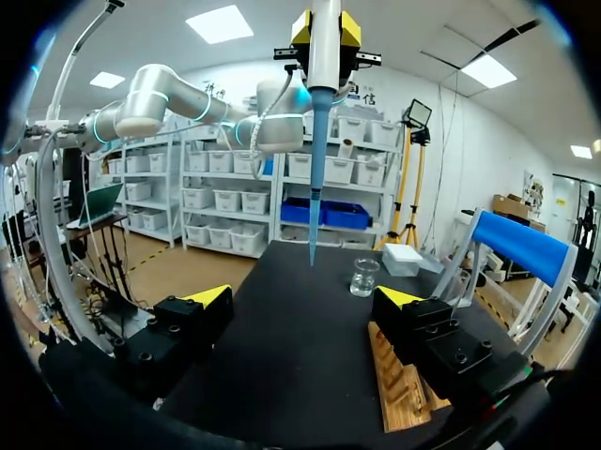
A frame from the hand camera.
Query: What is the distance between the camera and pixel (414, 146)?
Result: 2100 mm
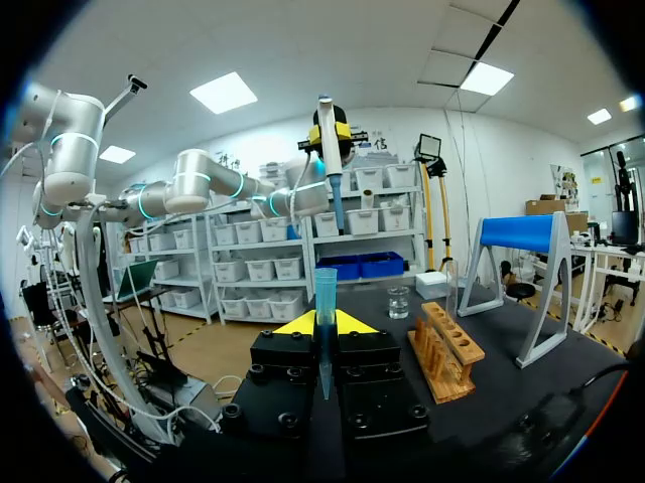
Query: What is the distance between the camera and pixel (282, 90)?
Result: 1952 mm
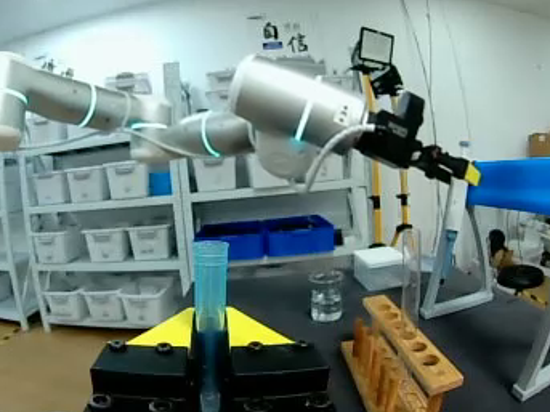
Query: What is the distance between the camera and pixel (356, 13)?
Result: 2507 mm
